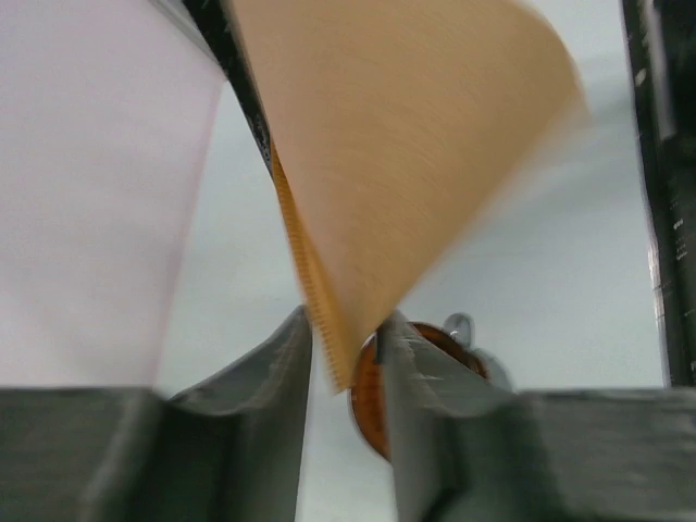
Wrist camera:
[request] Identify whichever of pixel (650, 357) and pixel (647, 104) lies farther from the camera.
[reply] pixel (647, 104)
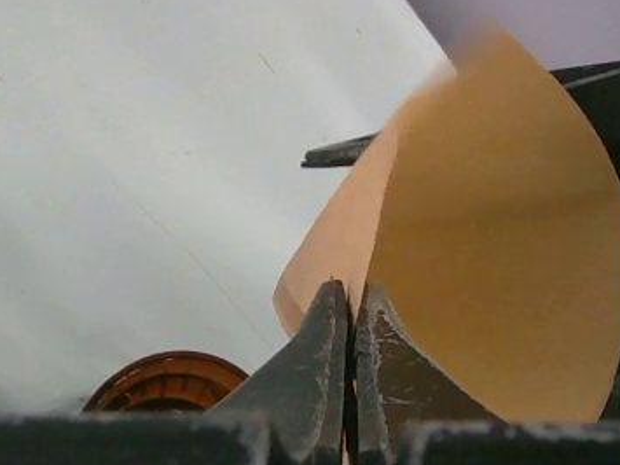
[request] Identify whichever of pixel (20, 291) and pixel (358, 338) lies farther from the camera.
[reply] pixel (20, 291)
